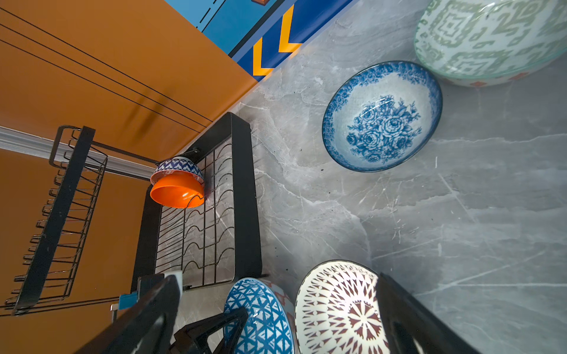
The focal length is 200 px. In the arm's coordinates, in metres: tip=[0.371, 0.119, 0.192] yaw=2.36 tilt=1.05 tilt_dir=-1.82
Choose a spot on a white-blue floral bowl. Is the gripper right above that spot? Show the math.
White-blue floral bowl: at (382, 113)
Spot straight below the gripper: (364, 270)
Error right in the picture ≈ 0.037 m
Error up in the picture ≈ 0.168 m
Picture right, in the arm's axes = (cos(yaw), sin(yaw)) = (cos(2.36), sin(2.36)) = (-0.710, 0.704)
Picture up, in the arm's axes = (-sin(yaw), cos(yaw)) = (-0.704, -0.710)
Move = error right × picture right + error up × picture up = 0.037 × (-0.710, 0.704) + 0.168 × (-0.704, -0.710) = (-0.145, -0.093) m
Target = tip + move = (0.371, 0.119) + (-0.145, -0.093) = (0.226, 0.026) m
Length of the move = √((-0.145)² + (-0.093)²) = 0.172 m
Lined up (within 0.02 m)? 0.172 ≥ 0.02, so no
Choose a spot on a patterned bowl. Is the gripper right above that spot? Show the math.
Patterned bowl: at (176, 164)
Spot straight below the gripper: (364, 270)
Error right in the picture ≈ -0.358 m
Error up in the picture ≈ 0.189 m
Picture right, in the arm's axes = (cos(yaw), sin(yaw)) = (cos(2.36), sin(2.36)) = (-0.710, 0.704)
Picture up, in the arm's axes = (-sin(yaw), cos(yaw)) = (-0.704, -0.710)
Move = error right × picture right + error up × picture up = -0.358 × (-0.710, 0.704) + 0.189 × (-0.704, -0.710) = (0.121, -0.386) m
Target = tip + move = (0.371, 0.119) + (0.121, -0.386) = (0.492, -0.267) m
Length of the move = √(0.121² + (-0.386)²) = 0.405 m
Lined up (within 0.02 m)? 0.405 ≥ 0.02, so no
